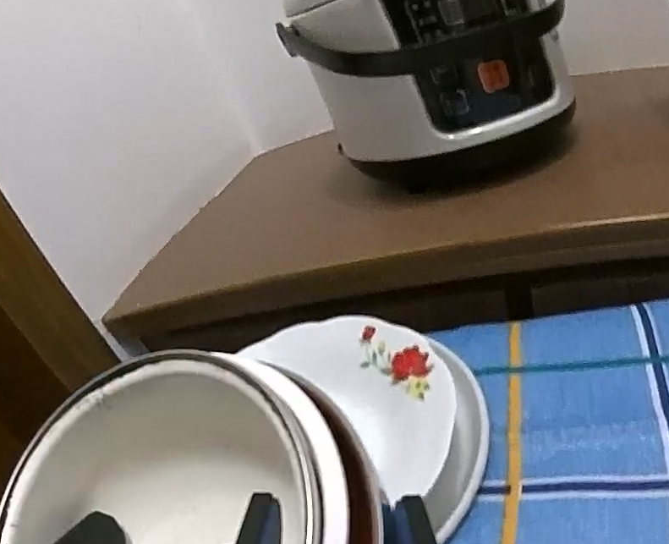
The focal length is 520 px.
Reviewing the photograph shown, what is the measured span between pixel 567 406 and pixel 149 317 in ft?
1.17

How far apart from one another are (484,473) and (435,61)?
26.2 centimetres

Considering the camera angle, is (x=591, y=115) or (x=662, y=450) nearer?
(x=662, y=450)

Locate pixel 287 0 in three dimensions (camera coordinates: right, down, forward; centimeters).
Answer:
(-3.6, -22.1, 37.5)

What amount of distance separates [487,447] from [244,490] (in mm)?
135

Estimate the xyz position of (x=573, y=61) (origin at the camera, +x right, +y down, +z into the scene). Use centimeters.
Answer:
(30.0, -28.5, 58.0)

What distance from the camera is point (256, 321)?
0.42m

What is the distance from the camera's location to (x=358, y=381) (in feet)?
0.94

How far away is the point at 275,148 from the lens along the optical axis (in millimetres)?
766

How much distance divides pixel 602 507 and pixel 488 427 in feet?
0.24

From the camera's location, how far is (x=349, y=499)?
9.8cm

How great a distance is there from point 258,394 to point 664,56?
2.240ft

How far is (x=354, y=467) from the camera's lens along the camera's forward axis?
4.12 inches

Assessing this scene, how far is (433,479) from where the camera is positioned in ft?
0.63

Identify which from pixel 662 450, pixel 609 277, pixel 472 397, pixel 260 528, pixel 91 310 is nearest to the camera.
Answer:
pixel 260 528

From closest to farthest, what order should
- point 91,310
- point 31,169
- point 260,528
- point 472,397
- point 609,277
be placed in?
point 260,528
point 472,397
point 609,277
point 31,169
point 91,310

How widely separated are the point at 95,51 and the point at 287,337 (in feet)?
1.39

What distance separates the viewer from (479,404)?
25.5cm

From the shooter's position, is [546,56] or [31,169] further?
[31,169]

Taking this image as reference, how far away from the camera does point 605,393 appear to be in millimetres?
235

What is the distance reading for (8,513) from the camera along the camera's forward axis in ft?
0.40

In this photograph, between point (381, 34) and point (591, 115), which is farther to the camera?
point (591, 115)

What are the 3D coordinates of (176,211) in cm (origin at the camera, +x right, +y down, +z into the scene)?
(-18.6, -7.7, 59.8)
